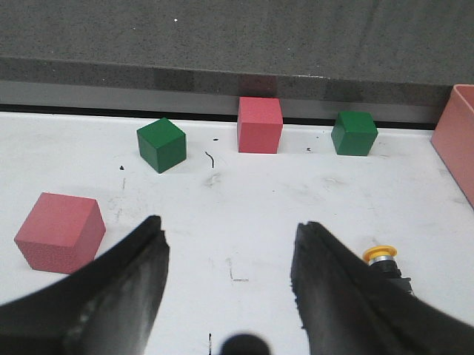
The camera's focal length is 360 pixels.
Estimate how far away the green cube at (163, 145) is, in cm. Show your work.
Actual size ≈ 6.6 cm
Opposite edges: (152, 122), (173, 165)
Size in pixels = sqrt((173 - 152)^2 + (165 - 122)^2) = 48 px
Depth = focal length * actual size / size in pixels = 360 * 6.6 / 48 = 49.5 cm
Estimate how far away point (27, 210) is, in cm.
44.2
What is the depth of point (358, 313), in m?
0.08
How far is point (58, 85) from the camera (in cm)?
54.1
